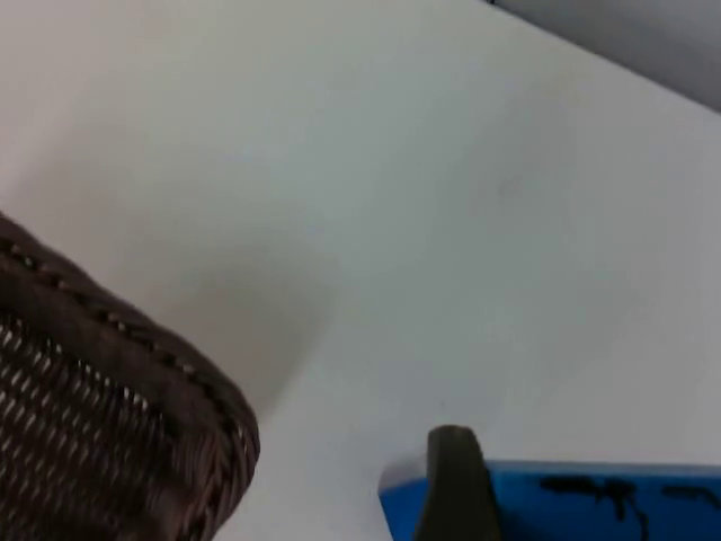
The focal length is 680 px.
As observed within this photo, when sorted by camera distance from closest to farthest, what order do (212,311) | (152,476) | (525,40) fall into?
1. (152,476)
2. (212,311)
3. (525,40)

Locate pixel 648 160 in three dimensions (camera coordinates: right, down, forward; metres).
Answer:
(0.176, -0.079, 0.422)

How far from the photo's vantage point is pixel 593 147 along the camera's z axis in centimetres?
42.5

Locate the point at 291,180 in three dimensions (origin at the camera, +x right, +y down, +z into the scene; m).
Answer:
(-0.043, -0.068, 0.427)

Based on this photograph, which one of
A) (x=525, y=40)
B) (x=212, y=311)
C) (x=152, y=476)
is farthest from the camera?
(x=525, y=40)

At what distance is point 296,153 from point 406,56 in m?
0.095

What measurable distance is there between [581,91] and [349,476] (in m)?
0.275

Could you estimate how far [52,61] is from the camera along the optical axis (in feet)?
1.474

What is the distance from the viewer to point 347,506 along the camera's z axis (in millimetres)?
384

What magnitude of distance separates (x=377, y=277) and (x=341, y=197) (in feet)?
0.182

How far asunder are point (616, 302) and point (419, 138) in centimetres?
15.5

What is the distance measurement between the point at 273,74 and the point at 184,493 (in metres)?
0.260

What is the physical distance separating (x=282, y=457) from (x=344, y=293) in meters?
0.101

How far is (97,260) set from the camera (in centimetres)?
41.9

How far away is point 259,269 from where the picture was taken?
41.5cm

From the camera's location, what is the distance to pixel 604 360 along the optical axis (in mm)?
397

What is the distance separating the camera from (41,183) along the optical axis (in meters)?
0.431

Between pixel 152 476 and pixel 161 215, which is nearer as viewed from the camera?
pixel 152 476

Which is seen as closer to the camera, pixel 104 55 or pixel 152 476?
pixel 152 476

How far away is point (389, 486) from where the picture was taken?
0.386 m

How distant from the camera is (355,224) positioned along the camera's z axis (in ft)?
1.375

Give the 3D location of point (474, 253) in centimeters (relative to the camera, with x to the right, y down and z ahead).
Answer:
(6.9, -2.2, 41.3)
